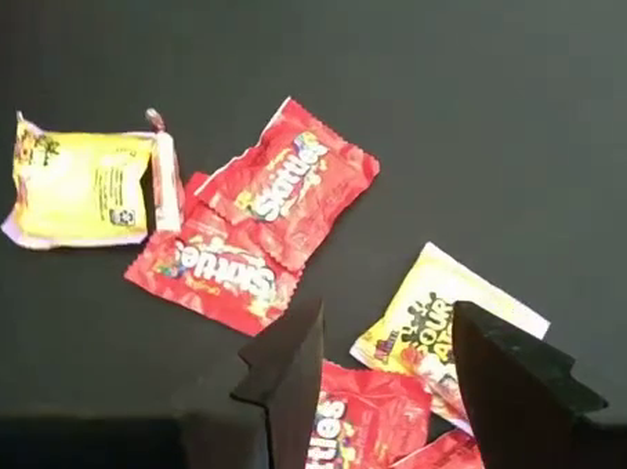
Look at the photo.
<question>If the wrist camera were aimed at the yellow packet located at (79,208), which way should it pan to aim at the red packet located at (297,177), right or left?</question>
<answer>Right</answer>
<question>From the camera's view, to catch the yellow packet located at (79,208) before it topples sideways into the red packet located at (297,177), put the support on its left or right side?</question>
<answer>Right</answer>
